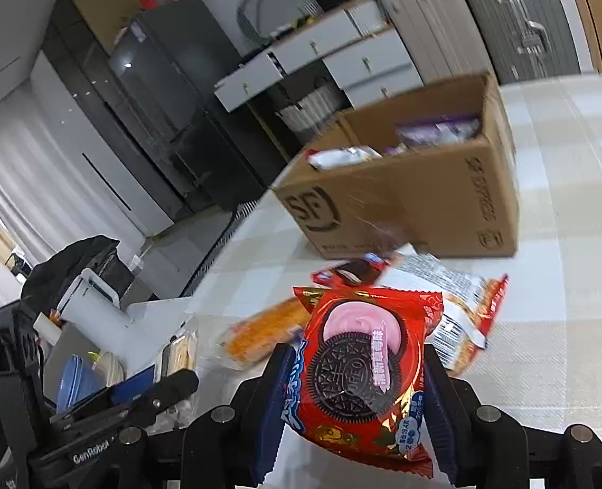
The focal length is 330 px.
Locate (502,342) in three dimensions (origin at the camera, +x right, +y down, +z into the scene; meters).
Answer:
(0.140, 0.068, 0.189)

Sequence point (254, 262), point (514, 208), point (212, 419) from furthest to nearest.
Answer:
point (254, 262) > point (514, 208) > point (212, 419)

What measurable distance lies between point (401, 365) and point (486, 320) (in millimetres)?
140

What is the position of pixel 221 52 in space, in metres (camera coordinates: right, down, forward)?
(-0.616, -1.368, 1.987)

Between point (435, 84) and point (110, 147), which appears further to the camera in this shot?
point (110, 147)

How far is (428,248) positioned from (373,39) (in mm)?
1447

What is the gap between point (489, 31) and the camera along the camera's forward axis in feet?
3.457

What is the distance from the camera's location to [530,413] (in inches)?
5.58

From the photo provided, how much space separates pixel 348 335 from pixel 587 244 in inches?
9.19

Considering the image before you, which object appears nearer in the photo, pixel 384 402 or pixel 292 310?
pixel 384 402

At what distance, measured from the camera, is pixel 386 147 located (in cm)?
41.5

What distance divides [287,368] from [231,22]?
2523 mm

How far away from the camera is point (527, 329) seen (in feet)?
0.597

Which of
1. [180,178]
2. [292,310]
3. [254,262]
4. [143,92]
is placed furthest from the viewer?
[180,178]

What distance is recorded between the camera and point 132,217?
3380mm

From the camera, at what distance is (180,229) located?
3.240 metres

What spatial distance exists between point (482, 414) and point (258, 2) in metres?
2.414

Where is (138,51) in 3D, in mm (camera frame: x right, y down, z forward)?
(-1153, -1308, 1712)

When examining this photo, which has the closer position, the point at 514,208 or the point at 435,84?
the point at 514,208

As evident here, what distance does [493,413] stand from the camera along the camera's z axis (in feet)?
0.209

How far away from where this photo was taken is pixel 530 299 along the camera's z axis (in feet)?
0.644

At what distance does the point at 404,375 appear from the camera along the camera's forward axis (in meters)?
0.096

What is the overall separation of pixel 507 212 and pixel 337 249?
19.1cm
